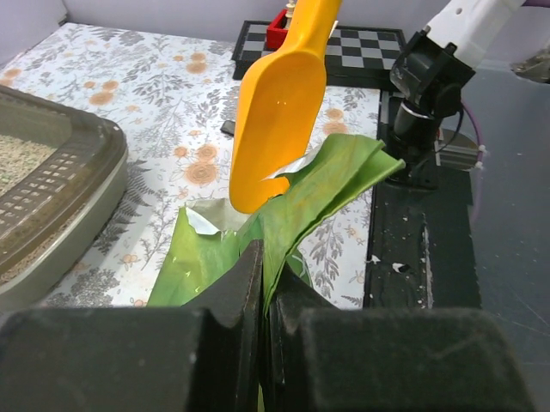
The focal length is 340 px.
Relative to the camera, the spot at (411, 43) sits at a depth of 42 centimetres.
The distance from the camera to the spot at (141, 140) is 52 centimetres.
Depth comparison of the spot at (333, 202) and the spot at (302, 244): the farther is the spot at (302, 244).
